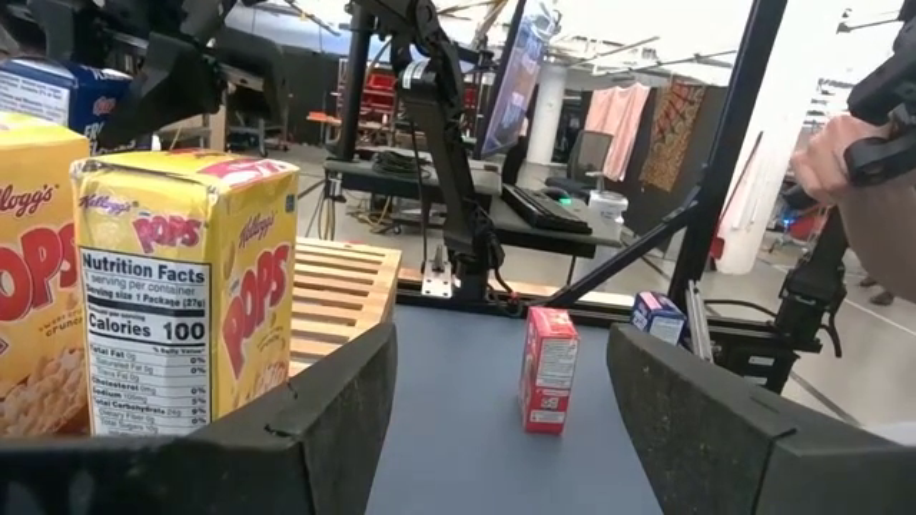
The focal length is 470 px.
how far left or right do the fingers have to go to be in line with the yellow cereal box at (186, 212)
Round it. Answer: Laterally, the yellow cereal box at (186, 212) lies away from the gripper tips by 8 cm left.
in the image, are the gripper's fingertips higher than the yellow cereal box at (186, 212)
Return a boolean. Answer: False.
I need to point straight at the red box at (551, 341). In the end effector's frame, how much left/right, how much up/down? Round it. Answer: In the gripper's own frame, pointing the fingers straight at the red box at (551, 341) calls for a shift of 8 cm right and 18 cm down.
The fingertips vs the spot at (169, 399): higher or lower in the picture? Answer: The fingertips are higher in the picture.
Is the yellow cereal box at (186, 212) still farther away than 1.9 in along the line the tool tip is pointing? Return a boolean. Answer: false
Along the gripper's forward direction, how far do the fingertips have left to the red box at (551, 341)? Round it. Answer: The gripper's remaining advance to be level with the red box at (551, 341) is 31 cm.
